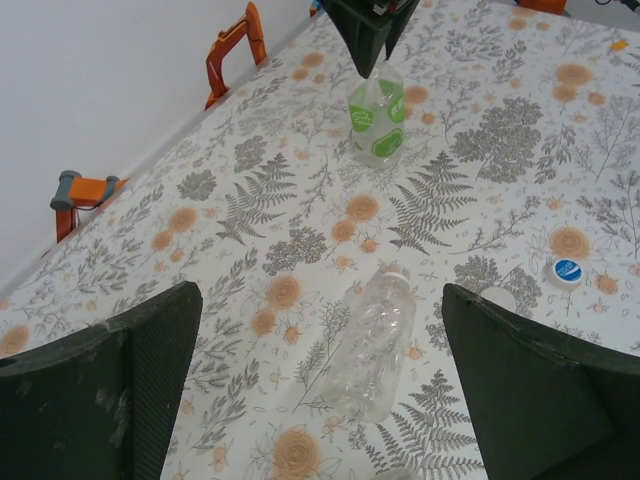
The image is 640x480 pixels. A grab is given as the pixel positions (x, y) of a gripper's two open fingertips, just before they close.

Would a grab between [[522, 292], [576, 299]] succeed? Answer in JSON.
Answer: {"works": false, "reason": "misses"}

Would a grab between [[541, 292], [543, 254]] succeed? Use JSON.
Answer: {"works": false, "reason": "slips"}

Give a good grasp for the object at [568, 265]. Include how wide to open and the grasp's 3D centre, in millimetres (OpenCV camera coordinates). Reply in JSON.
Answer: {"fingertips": [[541, 261], [586, 289]], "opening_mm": 49, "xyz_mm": [261, 36, 410]}

